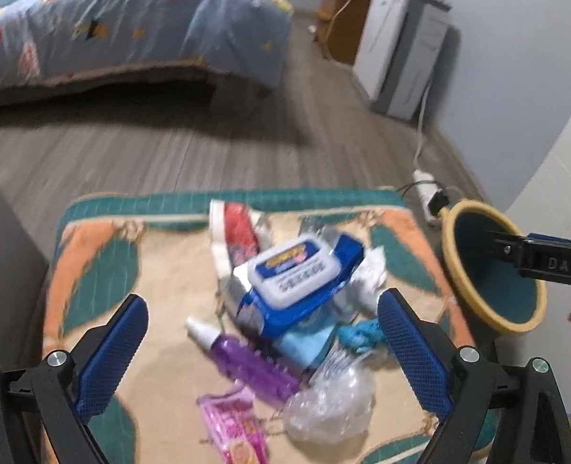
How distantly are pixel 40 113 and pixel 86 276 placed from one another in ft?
3.482

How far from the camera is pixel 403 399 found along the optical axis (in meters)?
0.265

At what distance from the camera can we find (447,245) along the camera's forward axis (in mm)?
384

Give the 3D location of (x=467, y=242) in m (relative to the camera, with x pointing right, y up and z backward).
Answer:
(0.371, -0.027, -0.515)

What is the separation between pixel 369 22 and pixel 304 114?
2.208 ft

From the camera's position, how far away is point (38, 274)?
0.376 m

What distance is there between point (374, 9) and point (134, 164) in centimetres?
125.5

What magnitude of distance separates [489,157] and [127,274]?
1.076 meters

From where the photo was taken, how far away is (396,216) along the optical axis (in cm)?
42.4

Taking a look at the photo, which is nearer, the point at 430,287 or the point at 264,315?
the point at 264,315

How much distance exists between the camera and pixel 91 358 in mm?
65

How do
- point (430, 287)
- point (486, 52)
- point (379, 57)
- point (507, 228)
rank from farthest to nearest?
point (379, 57), point (486, 52), point (507, 228), point (430, 287)

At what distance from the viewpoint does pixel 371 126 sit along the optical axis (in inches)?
43.66

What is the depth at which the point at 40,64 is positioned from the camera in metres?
0.639

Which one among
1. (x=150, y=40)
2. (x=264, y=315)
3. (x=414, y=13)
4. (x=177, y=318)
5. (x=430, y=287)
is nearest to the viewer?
(x=264, y=315)

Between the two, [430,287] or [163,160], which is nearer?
[430,287]

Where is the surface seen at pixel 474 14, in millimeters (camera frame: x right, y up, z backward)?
(782, 835, -733)

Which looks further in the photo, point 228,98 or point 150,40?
point 228,98

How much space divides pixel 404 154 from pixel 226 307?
95.7cm

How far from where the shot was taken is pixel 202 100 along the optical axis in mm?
997

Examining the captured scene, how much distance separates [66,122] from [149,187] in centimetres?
53.4

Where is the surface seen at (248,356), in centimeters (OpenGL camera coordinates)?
(-3.3, -11.7, -25.6)

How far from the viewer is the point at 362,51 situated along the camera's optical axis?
1235mm
